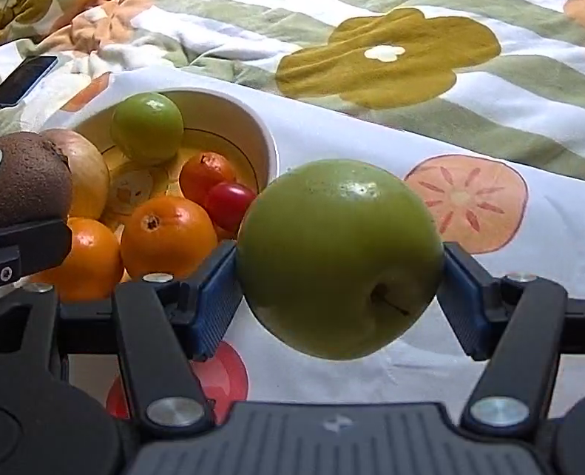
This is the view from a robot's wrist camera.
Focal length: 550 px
the spot at pixel (33, 41) depth from viewpoint: 930 millimetres
distance from camera to the spot at pixel (222, 166): 338 millimetres
true distance the spot at pixel (98, 246) to the spot at pixel (484, 288): 249 millimetres
camera depth of the spot at pixel (46, 43): 923 millimetres
viewer distance to the spot at pixel (98, 246): 303 millimetres
